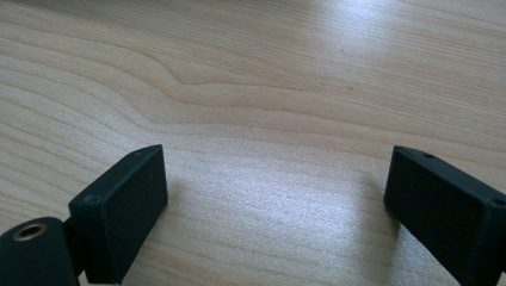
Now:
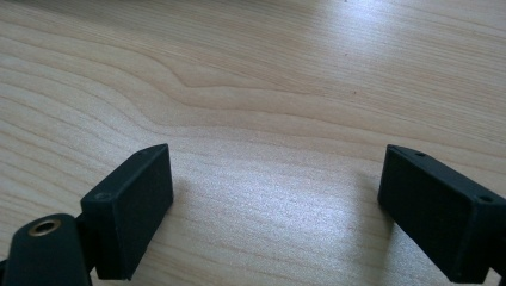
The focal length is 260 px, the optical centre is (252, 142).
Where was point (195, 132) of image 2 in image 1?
[191, 130]
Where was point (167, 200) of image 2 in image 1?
[161, 200]
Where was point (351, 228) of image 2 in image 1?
[348, 223]
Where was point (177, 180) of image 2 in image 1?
[173, 178]
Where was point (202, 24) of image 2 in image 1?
[197, 21]
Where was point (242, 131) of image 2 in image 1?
[239, 128]
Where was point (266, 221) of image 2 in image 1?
[264, 217]
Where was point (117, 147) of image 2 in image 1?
[113, 145]
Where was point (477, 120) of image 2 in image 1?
[474, 115]
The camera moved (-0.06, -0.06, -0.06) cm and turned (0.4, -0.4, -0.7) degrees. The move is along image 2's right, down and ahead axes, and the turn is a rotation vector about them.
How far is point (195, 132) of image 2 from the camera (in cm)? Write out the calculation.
In image 1: (191, 130)
Lens distortion: small
With the camera's turn undone = (191, 130) rotated by (-0.4, 0.4, 0.7) degrees = (193, 131)
Disparity in x = 193 - 195 = -2 px, too small to triangulate
Depth by eye: about 11.6 cm
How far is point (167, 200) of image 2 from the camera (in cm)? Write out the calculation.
In image 1: (161, 200)
Lens distortion: small
With the camera's turn undone = (161, 200) rotated by (-0.4, 0.4, 0.7) degrees = (162, 201)
Disparity in x = 162 - 167 = -5 px, too small to triangulate
Depth by eye: about 9.5 cm
